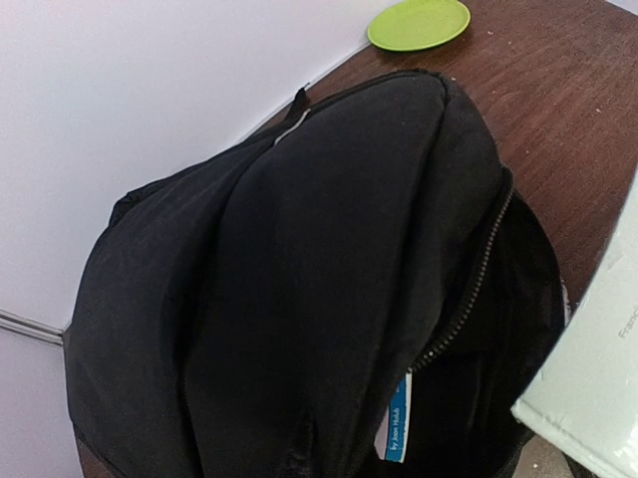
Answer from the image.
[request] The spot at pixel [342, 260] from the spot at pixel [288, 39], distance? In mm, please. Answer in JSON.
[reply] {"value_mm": 426}
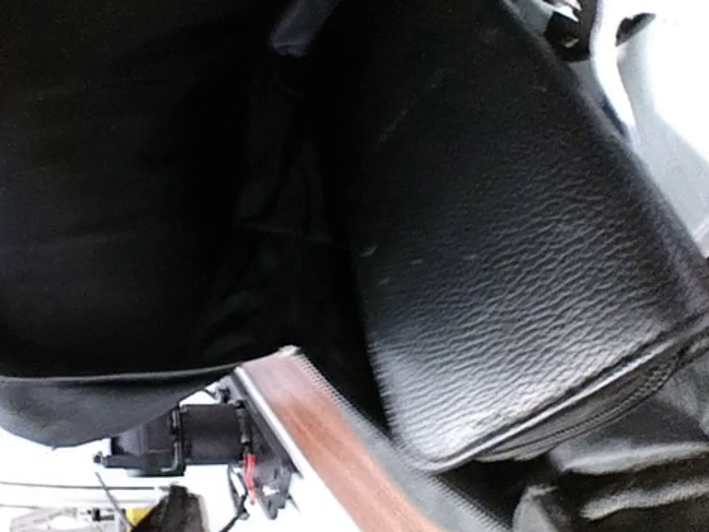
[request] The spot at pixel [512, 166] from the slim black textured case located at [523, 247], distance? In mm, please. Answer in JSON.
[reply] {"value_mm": 22}
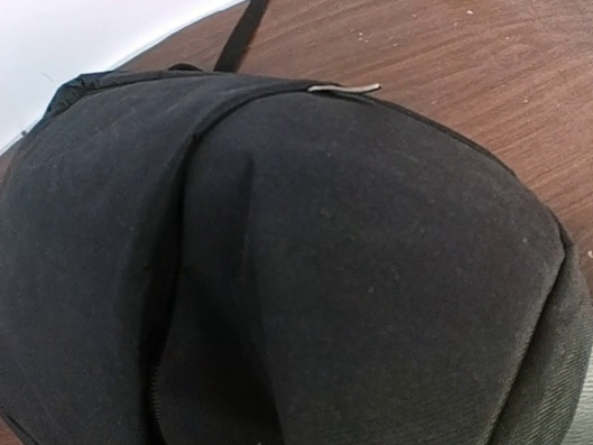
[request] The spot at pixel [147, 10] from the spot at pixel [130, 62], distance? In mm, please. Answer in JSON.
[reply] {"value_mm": 72}
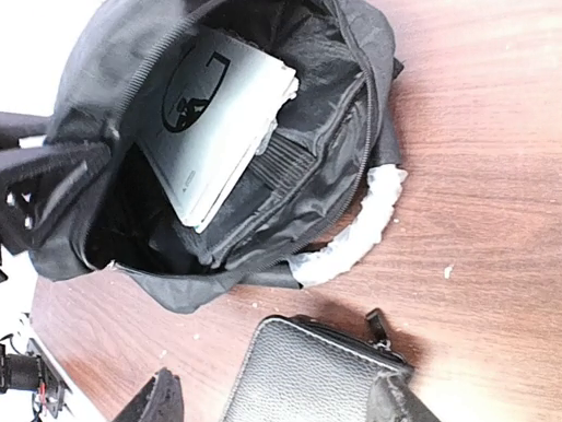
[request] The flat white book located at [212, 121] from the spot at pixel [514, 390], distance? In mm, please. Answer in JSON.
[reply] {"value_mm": 260}
